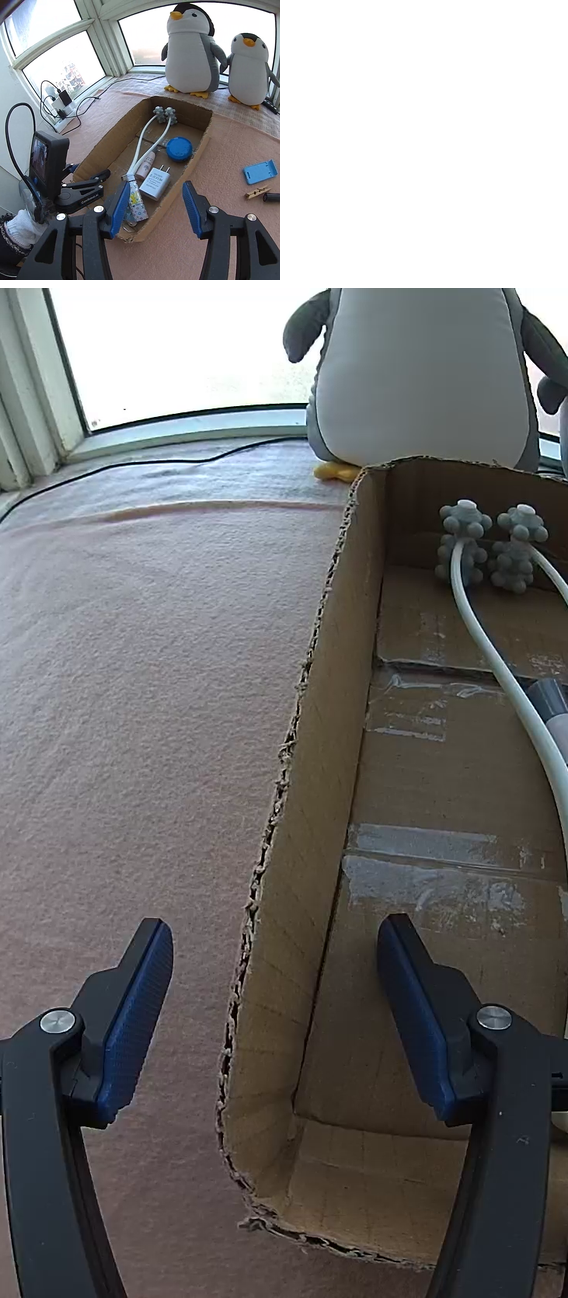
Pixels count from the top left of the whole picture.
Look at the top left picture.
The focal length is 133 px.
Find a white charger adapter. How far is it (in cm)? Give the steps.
Pixel: (155, 183)
Opposite edges: (147, 196), (163, 171)
Span in the image = √((163 - 147)² + (196 - 171)²) = 30 px
Real span ≈ 4.9 cm
Depth = focal length × real span / span in the image = 133 × 4.9 / 30 = 21.7 cm
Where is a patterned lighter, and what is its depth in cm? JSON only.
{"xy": [137, 204], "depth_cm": 19.7}
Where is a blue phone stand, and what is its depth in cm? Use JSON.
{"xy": [259, 172], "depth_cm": 19.6}
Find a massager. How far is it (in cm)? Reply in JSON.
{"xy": [170, 112], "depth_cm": 27.1}
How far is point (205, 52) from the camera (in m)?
0.264
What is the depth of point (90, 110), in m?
0.467
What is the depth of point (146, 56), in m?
0.512
